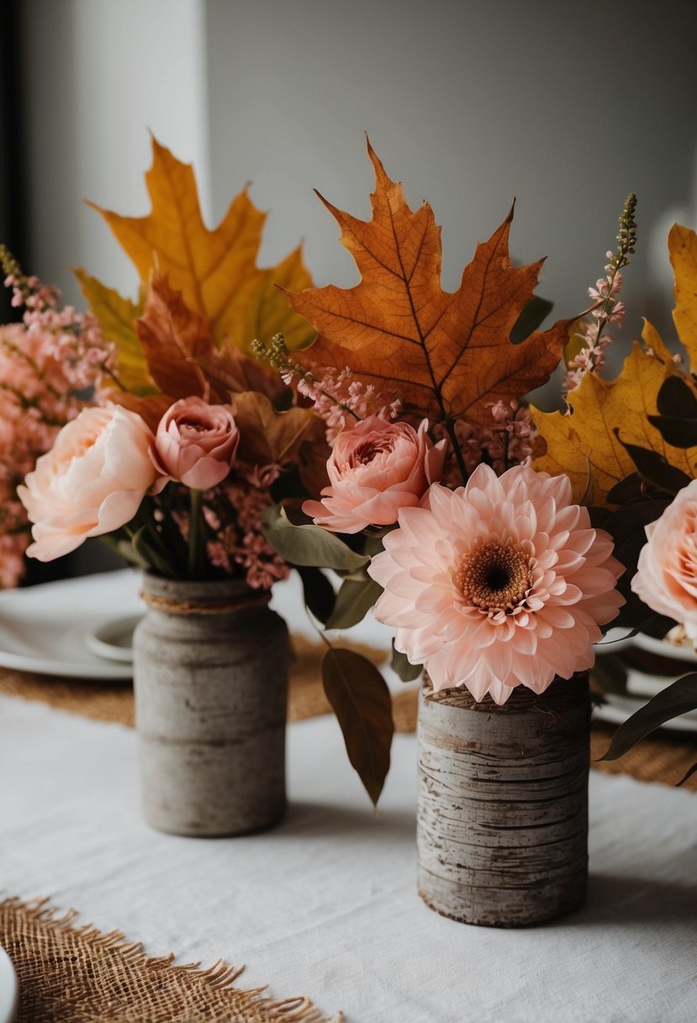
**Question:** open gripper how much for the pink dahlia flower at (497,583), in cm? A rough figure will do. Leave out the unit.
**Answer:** 11

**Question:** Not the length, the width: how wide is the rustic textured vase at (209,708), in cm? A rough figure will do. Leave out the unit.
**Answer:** 8

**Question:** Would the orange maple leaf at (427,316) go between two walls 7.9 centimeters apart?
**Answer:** No.

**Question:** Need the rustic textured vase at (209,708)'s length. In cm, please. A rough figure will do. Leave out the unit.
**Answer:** 14

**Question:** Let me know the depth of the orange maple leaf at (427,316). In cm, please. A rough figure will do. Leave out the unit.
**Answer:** 75

